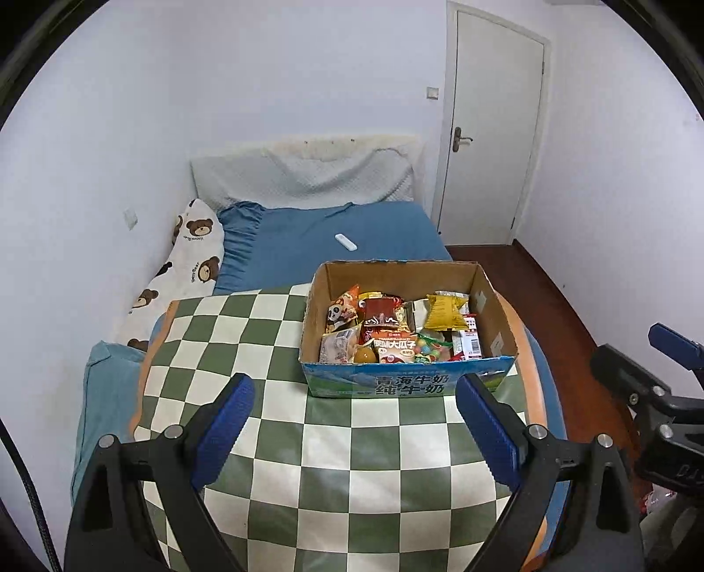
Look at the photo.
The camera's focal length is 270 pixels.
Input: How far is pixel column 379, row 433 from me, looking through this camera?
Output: That's 38.1 centimeters.
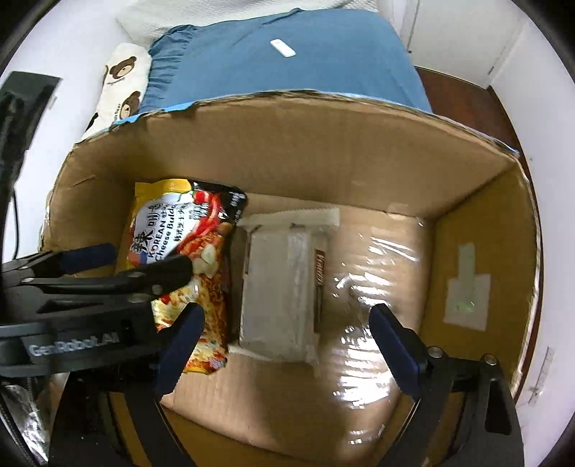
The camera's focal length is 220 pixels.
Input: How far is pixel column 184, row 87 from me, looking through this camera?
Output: That's 63.6 centimeters.
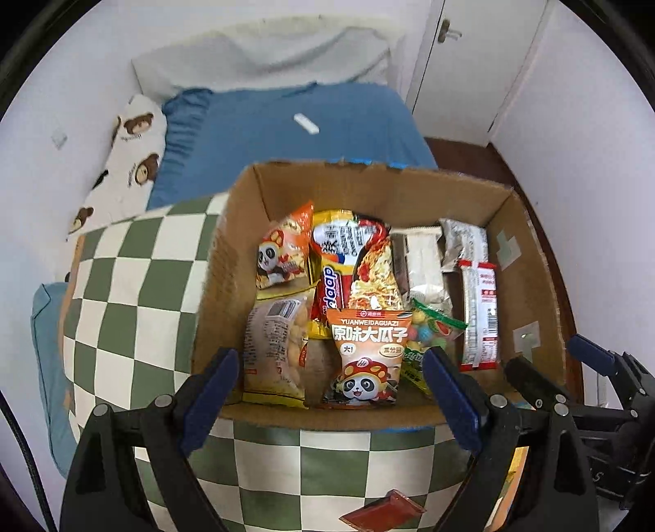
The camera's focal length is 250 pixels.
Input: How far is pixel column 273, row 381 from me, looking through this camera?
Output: That's 20.5 centimeters.
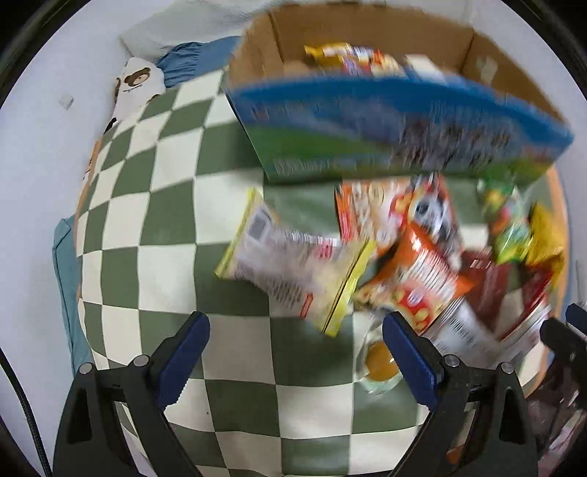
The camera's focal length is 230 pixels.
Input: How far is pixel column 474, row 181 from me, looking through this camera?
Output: That's 15.6 centimeters.
